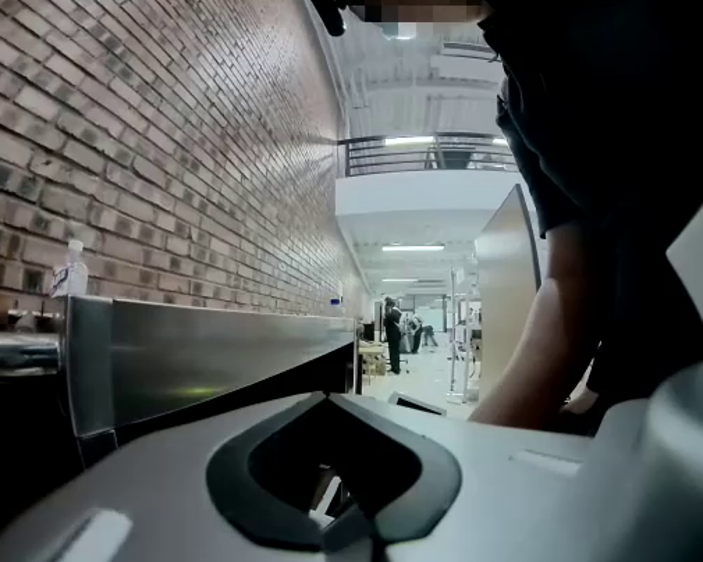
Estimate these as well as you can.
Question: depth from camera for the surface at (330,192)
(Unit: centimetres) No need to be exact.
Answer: 258cm.

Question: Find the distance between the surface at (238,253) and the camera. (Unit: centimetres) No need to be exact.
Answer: 85cm.

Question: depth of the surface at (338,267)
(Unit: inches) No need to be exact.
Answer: 118in.

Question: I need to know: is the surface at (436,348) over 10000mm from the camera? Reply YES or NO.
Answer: NO.

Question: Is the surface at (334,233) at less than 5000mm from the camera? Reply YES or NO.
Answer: YES.

